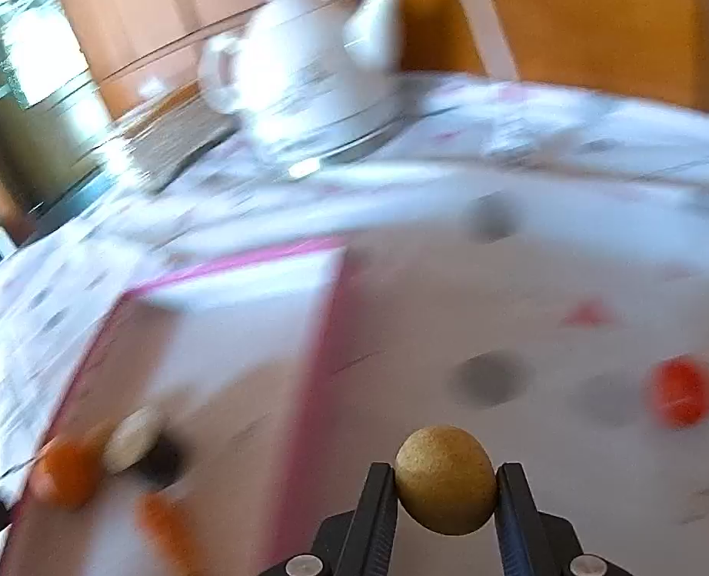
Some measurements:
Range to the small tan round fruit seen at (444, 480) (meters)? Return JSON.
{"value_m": 0.094}

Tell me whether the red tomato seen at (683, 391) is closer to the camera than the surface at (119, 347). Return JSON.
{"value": true}

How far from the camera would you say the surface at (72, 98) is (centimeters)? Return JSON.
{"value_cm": 340.8}

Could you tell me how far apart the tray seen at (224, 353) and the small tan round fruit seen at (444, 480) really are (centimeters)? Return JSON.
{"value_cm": 21.2}

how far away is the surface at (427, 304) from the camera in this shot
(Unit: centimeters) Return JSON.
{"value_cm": 25.6}

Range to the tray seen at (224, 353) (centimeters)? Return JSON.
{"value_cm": 28.1}

